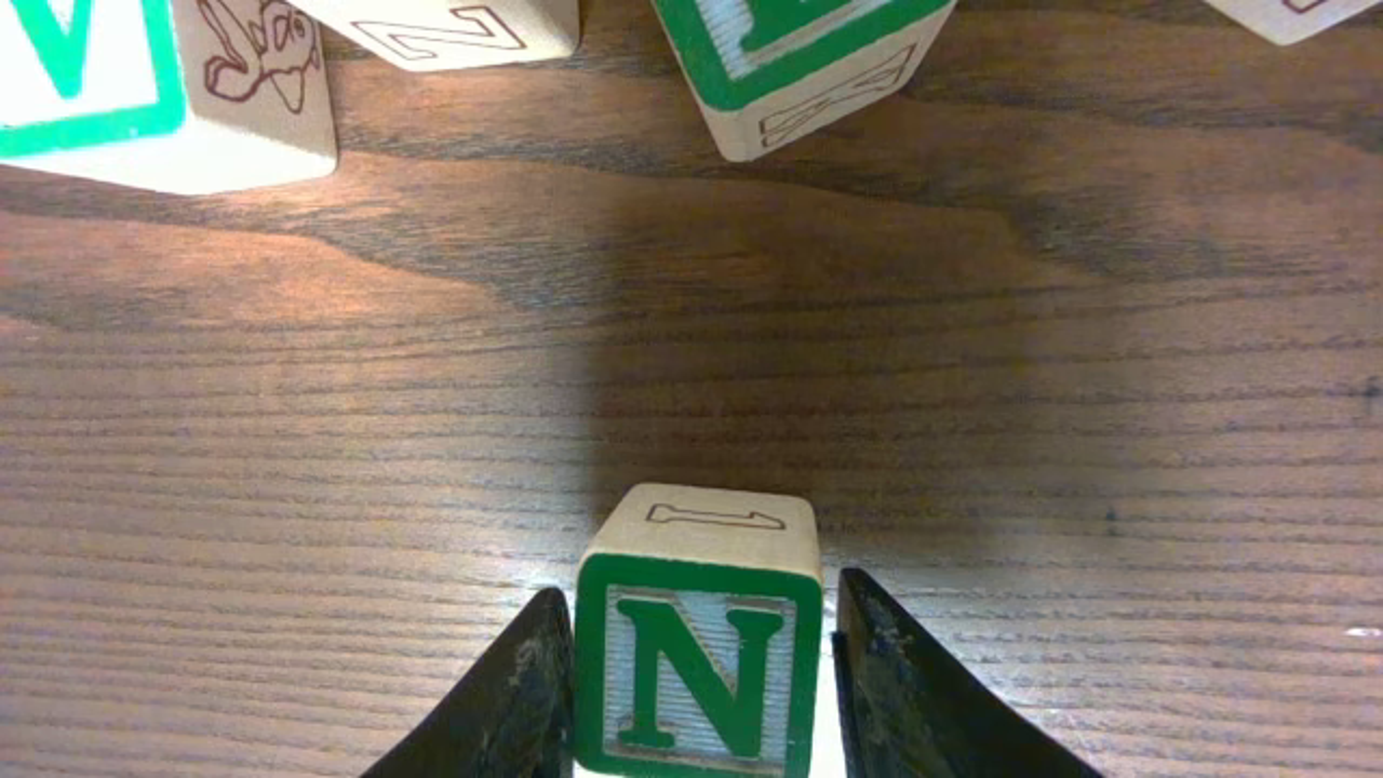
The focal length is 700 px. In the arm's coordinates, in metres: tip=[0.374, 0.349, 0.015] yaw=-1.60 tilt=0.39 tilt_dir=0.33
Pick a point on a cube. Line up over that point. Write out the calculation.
Cube: pixel (699, 580)
Going straight down, the gripper lands at: (682, 643)
Gap right in the picture: about 0.003 m
Gap up in the picture: about 0.013 m
Picture right, in the arm's axes = (cos(yaw), sin(yaw)) = (cos(-1.60), sin(-1.60)) = (-0.029, -1.000)
Picture up, in the arm's axes = (-sin(yaw), cos(yaw)) = (1.000, -0.029)
Move = gap right * picture right + gap up * picture up = 0.003 * (-0.029, -1.000) + 0.013 * (1.000, -0.029) = (0.013, -0.003) m
Goal = tip + move = (0.374, 0.349) + (0.013, -0.003) = (0.387, 0.346) m
Distance to move = sqrt(0.013^2 + (-0.003)^2) = 0.013 m
Already lined up (within 0.02 m)? 0.013 < 0.02, so yes
